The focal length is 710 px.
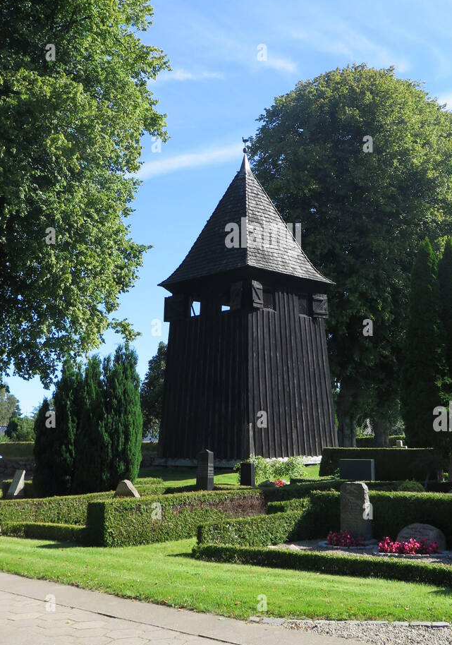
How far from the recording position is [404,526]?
1389cm

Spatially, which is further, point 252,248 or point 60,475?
point 252,248

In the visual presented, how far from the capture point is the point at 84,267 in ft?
79.9

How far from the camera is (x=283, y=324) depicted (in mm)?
25613

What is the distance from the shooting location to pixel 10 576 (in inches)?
405

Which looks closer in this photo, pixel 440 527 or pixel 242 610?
pixel 242 610

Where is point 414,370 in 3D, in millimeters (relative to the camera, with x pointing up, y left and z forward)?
(-1464, -5725, 21506)

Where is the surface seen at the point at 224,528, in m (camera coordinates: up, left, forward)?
(-3.60, 0.01, 12.81)

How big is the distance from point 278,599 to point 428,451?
16.8 m

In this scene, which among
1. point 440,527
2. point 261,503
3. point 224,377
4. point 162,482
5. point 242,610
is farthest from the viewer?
point 224,377

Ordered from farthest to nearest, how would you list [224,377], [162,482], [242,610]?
[224,377], [162,482], [242,610]

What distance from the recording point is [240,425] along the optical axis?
23.6 m

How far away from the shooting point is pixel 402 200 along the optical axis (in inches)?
1263

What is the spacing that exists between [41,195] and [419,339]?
41.6 feet

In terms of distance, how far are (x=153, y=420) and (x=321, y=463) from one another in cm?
3107

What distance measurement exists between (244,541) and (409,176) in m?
23.2

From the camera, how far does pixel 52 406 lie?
66.2 ft

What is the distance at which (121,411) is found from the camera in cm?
1948

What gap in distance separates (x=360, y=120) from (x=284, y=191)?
15.9 feet

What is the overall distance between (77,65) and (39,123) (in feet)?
14.3

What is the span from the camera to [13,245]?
23.2m

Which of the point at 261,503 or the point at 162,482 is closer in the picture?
the point at 261,503

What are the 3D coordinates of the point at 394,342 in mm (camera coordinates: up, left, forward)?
(-898, -7562, 31691)
